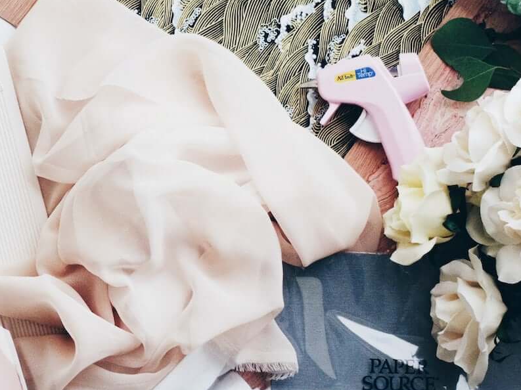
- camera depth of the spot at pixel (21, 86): 101.3 cm.
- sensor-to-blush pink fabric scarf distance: 94.0 cm.
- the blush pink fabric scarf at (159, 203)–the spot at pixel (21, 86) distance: 16.7 cm.
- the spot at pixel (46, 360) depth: 96.2 cm.
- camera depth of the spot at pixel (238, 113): 96.8 cm.
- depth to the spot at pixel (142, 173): 94.2 cm.
